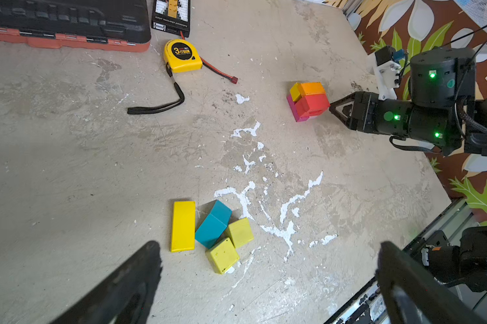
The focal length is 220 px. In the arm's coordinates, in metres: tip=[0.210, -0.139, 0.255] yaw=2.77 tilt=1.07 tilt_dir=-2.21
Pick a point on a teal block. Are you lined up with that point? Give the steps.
Teal block: pixel (210, 230)
Spot straight below the gripper: (182, 268)
Offset right in the image ~ 0.025 m
Offset up in the image ~ 0.042 m
Image right, in the arm's axes = (cos(yaw), sin(yaw)) = (cos(2.77), sin(2.77)) = (-0.932, 0.363)
Image up, in the arm's axes = (-sin(yaw), cos(yaw)) = (-0.363, -0.932)
Move = offset right * image right + offset up * image up = 0.025 * (-0.932, 0.363) + 0.042 * (-0.363, -0.932) = (-0.039, -0.030) m
Target = tip + move = (0.210, -0.139) + (-0.039, -0.030) = (0.171, -0.169) m
Distance to move = sqrt((-0.039)**2 + (-0.030)**2) = 0.049 m
Lined up (within 0.02 m)? 0.049 >= 0.02, so no
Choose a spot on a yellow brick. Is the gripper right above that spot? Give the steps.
Yellow brick: pixel (182, 242)
Spot straight below the gripper: (182, 268)
Offset right in the image ~ -0.008 m
Offset up in the image ~ 0.027 m
Image right, in the arm's axes = (cos(yaw), sin(yaw)) = (cos(2.77), sin(2.77)) = (-0.932, 0.363)
Image up, in the arm's axes = (-sin(yaw), cos(yaw)) = (-0.363, -0.932)
Move = offset right * image right + offset up * image up = -0.008 * (-0.932, 0.363) + 0.027 * (-0.363, -0.932) = (-0.002, -0.028) m
Target = tip + move = (0.210, -0.139) + (-0.002, -0.028) = (0.208, -0.167) m
Distance to move = sqrt((-0.002)**2 + (-0.028)**2) = 0.028 m
Lined up (within 0.02 m)? 0.028 >= 0.02, so no
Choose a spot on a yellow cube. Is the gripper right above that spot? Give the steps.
Yellow cube: pixel (223, 256)
Spot straight below the gripper: (182, 268)
Offset right in the image ~ 0.045 m
Offset up in the image ~ 0.012 m
Image right, in the arm's axes = (cos(yaw), sin(yaw)) = (cos(2.77), sin(2.77)) = (-0.932, 0.363)
Image up, in the arm's axes = (-sin(yaw), cos(yaw)) = (-0.363, -0.932)
Move = offset right * image right + offset up * image up = 0.045 * (-0.932, 0.363) + 0.012 * (-0.363, -0.932) = (-0.046, 0.005) m
Target = tip + move = (0.210, -0.139) + (-0.046, 0.005) = (0.164, -0.134) m
Distance to move = sqrt((-0.046)**2 + 0.005**2) = 0.046 m
Lined up (within 0.02 m)? 0.046 >= 0.02, so no
